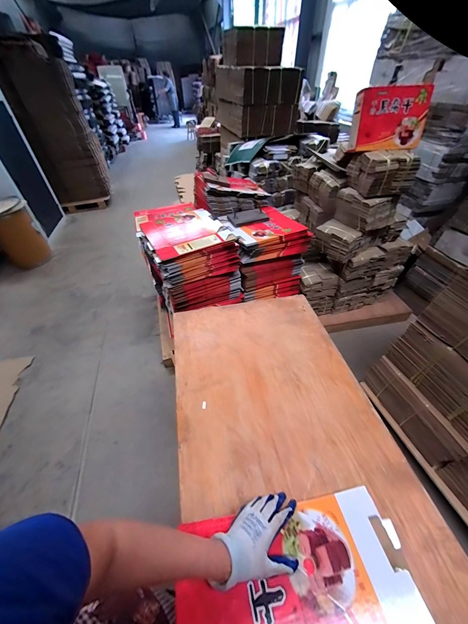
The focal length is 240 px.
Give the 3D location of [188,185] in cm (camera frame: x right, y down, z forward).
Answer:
(-45.8, -126.5, 242.4)

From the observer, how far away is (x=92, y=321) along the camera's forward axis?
2.034 meters

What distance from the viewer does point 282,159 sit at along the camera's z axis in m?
2.074

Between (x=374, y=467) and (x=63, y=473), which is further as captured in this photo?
(x=63, y=473)

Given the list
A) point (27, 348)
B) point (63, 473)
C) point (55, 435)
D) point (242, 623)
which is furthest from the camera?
point (27, 348)

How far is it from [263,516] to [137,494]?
3.818 ft

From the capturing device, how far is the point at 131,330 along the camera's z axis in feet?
6.501

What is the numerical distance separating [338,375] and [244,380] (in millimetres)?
324

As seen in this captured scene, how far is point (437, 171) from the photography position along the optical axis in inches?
60.97

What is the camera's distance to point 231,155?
2495mm

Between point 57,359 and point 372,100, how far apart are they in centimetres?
252.3

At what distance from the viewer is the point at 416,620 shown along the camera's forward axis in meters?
0.403

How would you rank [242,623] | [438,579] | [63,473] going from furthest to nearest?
[63,473], [438,579], [242,623]

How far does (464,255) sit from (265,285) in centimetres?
137.1

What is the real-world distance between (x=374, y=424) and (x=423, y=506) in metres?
0.192

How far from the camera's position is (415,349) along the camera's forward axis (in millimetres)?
1129

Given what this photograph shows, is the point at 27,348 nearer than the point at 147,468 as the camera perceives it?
No

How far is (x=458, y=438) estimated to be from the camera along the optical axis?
104.3 cm

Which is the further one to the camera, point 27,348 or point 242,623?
point 27,348

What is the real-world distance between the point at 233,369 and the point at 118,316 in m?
1.577

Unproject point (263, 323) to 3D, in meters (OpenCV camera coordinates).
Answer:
(0.120, 0.048, 0.985)

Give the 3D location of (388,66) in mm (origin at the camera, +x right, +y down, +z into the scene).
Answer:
(1132, -1804, 1776)

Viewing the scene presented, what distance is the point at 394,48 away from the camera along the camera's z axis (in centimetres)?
166.7
